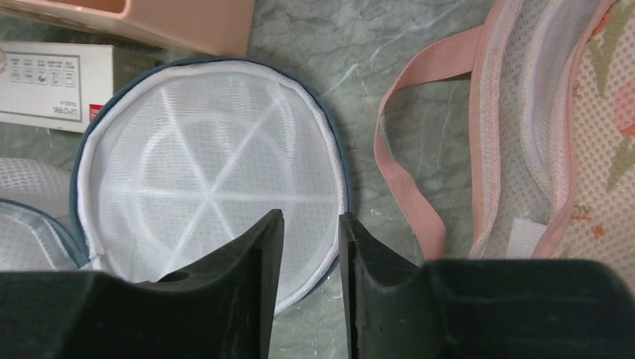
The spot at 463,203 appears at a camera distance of 180 mm.
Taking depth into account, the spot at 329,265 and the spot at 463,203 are 85 mm apart.
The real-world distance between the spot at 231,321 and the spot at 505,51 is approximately 149 mm.
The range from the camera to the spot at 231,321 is 75 mm.
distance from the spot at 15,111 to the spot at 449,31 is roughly 284 mm
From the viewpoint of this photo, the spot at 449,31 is 171 mm away.
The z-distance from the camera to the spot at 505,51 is 141 mm.
